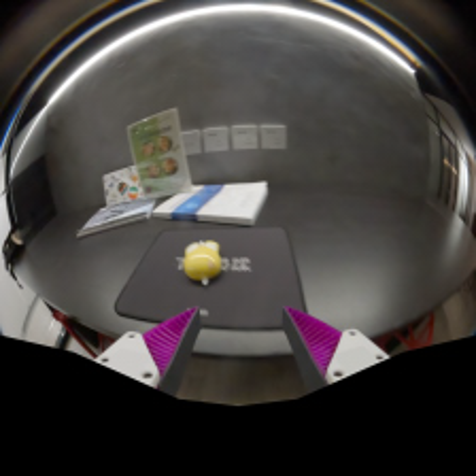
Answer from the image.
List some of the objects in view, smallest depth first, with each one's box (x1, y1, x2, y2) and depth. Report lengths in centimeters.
yellow toy: [183, 240, 221, 285], 27.9 cm
black mouse pad: [115, 227, 306, 329], 28.7 cm
white paper stack: [153, 183, 268, 225], 50.1 cm
magazine: [128, 108, 191, 198], 54.3 cm
white paper stack: [76, 200, 155, 238], 55.9 cm
white wall socket: [259, 125, 287, 149], 58.2 cm
white wall socket: [232, 125, 259, 149], 59.0 cm
white wall socket: [202, 128, 230, 153], 59.8 cm
white wall socket: [183, 130, 202, 155], 60.9 cm
white patterned card: [102, 166, 144, 206], 66.2 cm

